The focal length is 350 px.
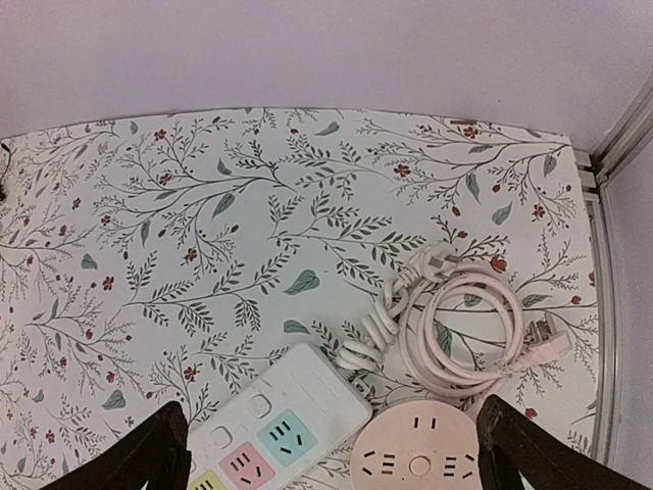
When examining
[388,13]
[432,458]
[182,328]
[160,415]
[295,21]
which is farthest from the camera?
[182,328]

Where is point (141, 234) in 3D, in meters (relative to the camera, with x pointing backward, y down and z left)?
(-0.339, -0.009, 0.201)

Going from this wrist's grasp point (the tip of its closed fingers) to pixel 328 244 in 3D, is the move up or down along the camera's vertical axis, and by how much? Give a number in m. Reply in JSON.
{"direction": "up", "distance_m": 0.051}

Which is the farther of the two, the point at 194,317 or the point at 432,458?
the point at 194,317

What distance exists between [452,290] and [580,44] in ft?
0.819

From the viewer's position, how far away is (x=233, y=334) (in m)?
0.289

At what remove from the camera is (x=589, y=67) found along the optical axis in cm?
23.1

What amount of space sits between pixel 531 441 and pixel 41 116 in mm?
688

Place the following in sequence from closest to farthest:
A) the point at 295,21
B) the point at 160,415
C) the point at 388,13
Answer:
the point at 160,415, the point at 388,13, the point at 295,21

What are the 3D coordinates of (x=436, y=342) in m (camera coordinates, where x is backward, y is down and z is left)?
(-0.255, 0.077, -0.084)

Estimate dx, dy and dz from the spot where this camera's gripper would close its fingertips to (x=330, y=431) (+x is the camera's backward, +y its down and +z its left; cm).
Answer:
(-13.0, 8.1, 0.0)

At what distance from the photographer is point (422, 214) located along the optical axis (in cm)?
30.9

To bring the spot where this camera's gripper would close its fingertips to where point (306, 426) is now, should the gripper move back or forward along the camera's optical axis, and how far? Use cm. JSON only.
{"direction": "forward", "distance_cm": 13.3}

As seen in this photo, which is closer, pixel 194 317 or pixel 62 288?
pixel 194 317

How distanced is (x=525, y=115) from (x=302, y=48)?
0.793 feet

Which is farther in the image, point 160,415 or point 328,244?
point 328,244

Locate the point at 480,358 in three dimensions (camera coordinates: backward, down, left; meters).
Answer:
(-0.256, 0.095, -0.124)

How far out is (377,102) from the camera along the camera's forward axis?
0.349 m

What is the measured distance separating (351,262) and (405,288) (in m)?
0.052

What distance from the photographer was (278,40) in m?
0.286

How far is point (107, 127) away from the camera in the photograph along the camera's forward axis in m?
0.417

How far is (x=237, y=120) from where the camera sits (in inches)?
14.92

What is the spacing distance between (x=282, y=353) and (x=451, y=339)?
5.52 inches

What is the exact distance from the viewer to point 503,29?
9.00 inches

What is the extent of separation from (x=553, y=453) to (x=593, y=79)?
0.343m

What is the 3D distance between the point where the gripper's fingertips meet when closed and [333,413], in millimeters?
151

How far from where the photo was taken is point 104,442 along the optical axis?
0.259 m
